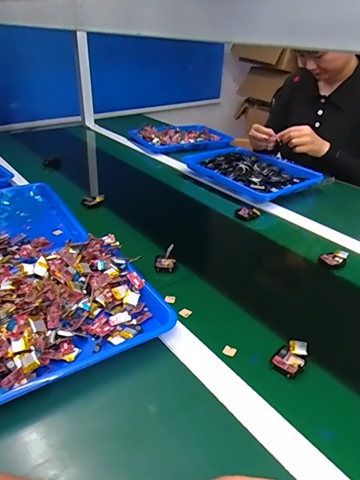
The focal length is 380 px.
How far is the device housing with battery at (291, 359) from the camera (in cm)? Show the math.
Opposite edges: (306, 342), (279, 372)
Actual size ≈ 5.3 cm
Apparent size = sqrt((306 - 279)^2 + (372 - 342)^2) = 40 px
Distance = focal length * actual size / apparent size = 380 * 5.3 / 40 = 50.4 cm
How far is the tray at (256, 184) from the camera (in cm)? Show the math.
Opposite edges: (181, 160), (322, 179)
Actual size ≈ 39.3 cm
Apparent size = sqrt((322 - 181)^2 + (179 - 160)^2) = 142 px
Distance = focal length * actual size / apparent size = 380 * 39.3 / 142 = 105.2 cm
